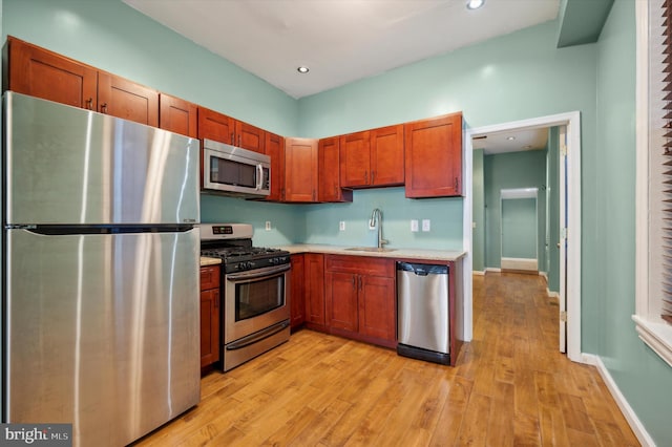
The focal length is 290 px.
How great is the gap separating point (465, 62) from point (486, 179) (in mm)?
5166

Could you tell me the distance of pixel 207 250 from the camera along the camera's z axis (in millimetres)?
2812

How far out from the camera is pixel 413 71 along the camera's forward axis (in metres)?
3.33

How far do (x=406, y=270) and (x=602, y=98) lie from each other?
2103 mm

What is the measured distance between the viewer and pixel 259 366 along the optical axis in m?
2.49

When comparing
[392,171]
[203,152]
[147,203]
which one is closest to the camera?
[147,203]

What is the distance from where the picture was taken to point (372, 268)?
2857 mm

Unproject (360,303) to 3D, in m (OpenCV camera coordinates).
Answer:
(0.25, 0.82, 2.93)

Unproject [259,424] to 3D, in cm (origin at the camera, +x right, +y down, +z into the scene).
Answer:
(-47, 123, 177)

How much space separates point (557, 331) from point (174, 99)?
4.49m

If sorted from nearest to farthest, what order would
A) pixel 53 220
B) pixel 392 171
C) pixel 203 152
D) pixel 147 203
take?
pixel 53 220
pixel 147 203
pixel 203 152
pixel 392 171

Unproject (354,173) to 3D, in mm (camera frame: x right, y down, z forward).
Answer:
(215, -584, 3375)

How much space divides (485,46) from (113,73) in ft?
11.0

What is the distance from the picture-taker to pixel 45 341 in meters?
1.30

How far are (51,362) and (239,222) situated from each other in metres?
2.09

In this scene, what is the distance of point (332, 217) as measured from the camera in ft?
13.0

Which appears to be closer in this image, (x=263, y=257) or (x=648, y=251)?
(x=648, y=251)

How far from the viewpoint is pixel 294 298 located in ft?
10.4

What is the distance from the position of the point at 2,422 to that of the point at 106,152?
4.17 feet

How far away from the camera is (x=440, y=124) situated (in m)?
2.83

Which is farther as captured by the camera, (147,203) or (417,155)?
(417,155)

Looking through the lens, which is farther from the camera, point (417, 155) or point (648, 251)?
point (417, 155)

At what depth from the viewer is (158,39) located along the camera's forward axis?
8.66ft
